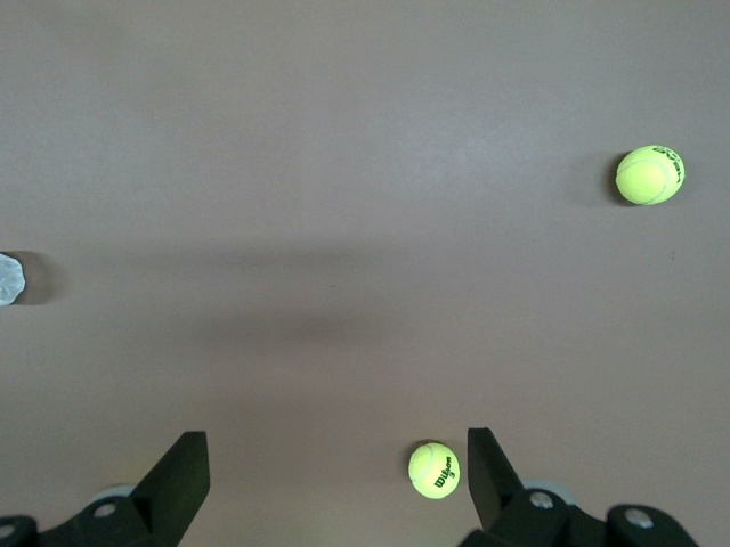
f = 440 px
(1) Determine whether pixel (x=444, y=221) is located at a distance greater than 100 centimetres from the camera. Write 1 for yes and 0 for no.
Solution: 0
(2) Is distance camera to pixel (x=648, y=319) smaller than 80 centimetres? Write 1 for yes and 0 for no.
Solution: 1
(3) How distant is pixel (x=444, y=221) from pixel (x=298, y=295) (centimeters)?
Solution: 21.4 centimetres
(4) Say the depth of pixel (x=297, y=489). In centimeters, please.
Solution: 64.6 centimetres
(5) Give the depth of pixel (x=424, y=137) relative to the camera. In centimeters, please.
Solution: 54.0 centimetres
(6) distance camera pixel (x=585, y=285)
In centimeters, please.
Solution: 56.2 centimetres
